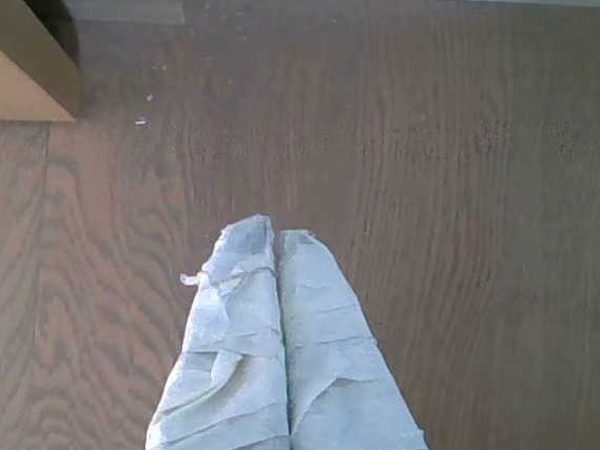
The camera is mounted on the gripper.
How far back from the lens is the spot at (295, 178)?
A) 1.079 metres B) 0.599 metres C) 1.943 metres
B
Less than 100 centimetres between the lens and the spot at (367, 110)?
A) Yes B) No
A
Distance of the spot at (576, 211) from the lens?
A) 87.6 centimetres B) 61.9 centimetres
B
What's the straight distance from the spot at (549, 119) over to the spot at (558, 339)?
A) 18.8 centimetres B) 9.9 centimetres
A
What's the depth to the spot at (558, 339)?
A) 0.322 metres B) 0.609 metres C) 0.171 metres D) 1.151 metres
B
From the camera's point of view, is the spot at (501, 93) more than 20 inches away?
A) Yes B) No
A
